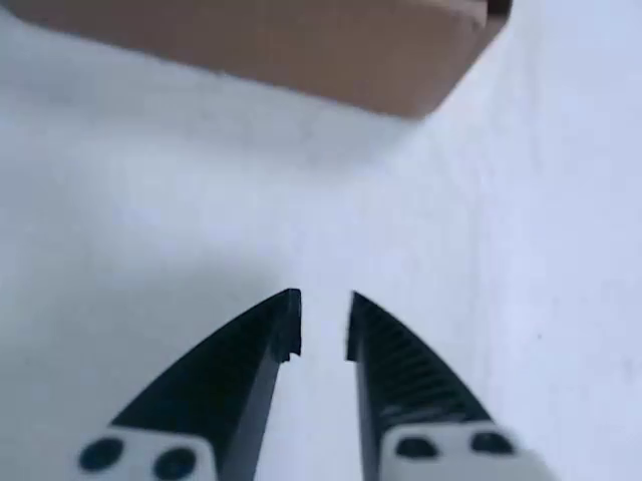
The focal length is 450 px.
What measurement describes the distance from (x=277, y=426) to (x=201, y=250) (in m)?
0.072

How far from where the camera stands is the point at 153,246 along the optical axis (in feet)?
0.573

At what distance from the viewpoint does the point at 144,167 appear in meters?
0.185

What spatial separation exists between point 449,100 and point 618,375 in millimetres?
140

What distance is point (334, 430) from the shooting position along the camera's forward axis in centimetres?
16.2

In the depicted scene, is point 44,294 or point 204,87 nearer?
point 44,294

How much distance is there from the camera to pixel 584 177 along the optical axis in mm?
214

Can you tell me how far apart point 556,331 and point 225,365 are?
5.70 inches

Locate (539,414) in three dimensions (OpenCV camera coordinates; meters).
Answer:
(0.081, 0.067, 0.175)

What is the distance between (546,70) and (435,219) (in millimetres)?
108

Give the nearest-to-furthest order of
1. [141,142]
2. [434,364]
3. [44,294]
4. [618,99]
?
1. [434,364]
2. [44,294]
3. [141,142]
4. [618,99]

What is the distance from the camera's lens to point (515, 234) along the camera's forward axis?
0.653 feet

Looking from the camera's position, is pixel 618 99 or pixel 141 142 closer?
pixel 141 142

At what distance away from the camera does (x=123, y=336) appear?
163 mm

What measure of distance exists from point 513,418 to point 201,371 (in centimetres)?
12.8

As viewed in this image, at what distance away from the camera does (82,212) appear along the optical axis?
0.176 meters

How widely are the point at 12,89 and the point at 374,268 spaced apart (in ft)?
0.557

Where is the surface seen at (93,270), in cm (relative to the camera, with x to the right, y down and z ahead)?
(-8.8, 1.1, 16.9)

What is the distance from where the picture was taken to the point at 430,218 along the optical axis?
0.195 m

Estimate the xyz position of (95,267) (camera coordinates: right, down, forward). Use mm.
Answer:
(-88, 10, 170)

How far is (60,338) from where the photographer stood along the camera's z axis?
16.1cm

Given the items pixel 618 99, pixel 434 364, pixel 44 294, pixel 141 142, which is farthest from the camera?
pixel 618 99
